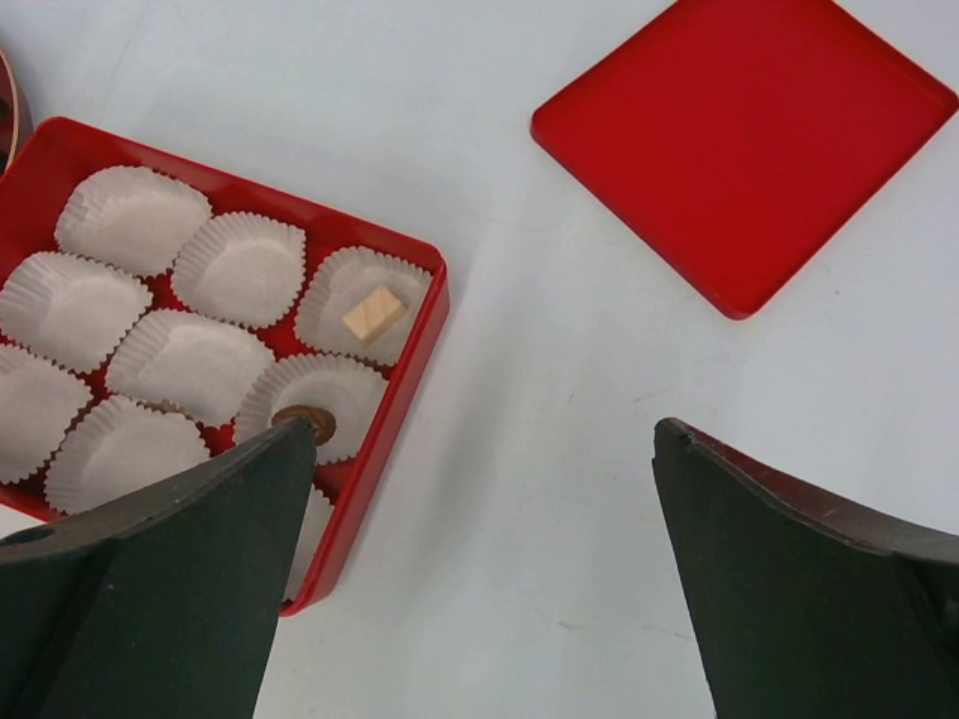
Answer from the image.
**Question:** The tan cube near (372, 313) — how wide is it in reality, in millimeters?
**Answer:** 22

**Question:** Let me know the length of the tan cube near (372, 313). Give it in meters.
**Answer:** 0.033

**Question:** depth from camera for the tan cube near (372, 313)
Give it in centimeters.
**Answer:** 34.9

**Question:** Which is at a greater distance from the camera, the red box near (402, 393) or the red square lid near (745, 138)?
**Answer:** red square lid

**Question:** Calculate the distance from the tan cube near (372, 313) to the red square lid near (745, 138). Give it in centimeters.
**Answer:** 28.6

